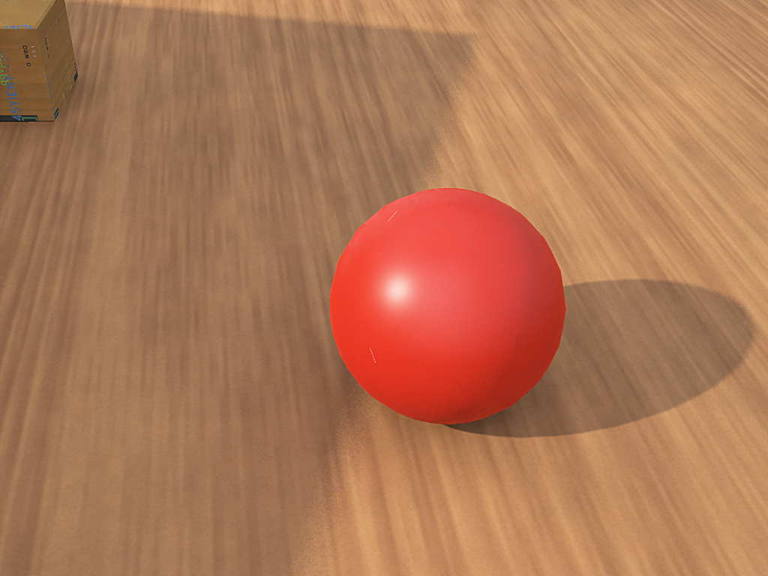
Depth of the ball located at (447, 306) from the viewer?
206 mm
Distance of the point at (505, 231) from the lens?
215 mm
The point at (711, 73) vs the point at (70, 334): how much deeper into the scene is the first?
159 mm
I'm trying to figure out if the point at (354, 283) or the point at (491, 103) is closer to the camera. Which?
the point at (354, 283)
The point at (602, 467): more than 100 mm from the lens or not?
yes
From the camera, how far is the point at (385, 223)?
220 mm
